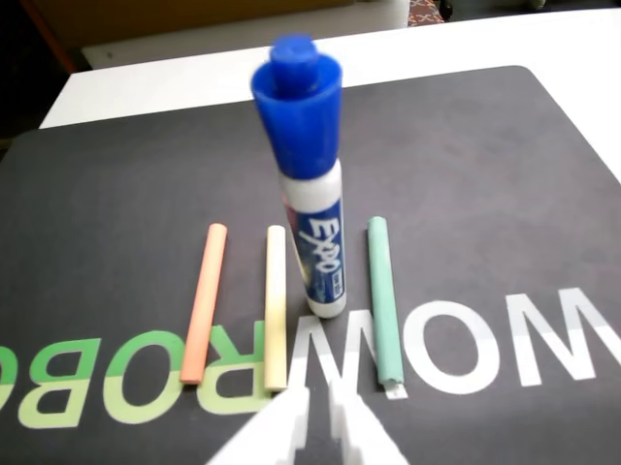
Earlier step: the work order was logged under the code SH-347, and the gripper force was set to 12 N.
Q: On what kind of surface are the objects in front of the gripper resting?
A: A dark mat with printed letters
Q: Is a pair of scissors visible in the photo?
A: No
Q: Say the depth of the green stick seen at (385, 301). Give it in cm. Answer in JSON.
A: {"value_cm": 14.9}
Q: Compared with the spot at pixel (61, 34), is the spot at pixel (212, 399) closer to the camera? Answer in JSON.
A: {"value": true}
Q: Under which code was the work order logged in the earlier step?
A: SH-347
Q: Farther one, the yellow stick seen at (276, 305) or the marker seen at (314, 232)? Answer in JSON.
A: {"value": "yellow stick"}
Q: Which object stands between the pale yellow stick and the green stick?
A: A blue and white marker
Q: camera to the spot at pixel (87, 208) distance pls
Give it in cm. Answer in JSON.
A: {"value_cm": 21.1}
